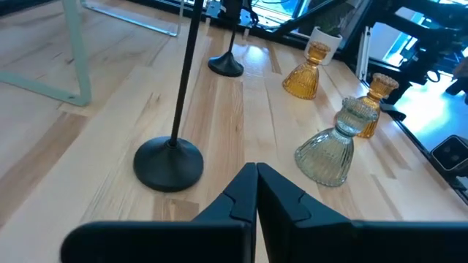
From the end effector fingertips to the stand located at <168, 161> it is 14.4 centimeters.
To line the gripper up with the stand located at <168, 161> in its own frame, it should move 7.6 centimeters left and 4.9 centimeters down.
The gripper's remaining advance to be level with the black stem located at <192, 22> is 8.5 centimeters.
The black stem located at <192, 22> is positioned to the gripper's left.
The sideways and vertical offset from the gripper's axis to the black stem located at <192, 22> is 4.0 centimeters left and 7.3 centimeters up.
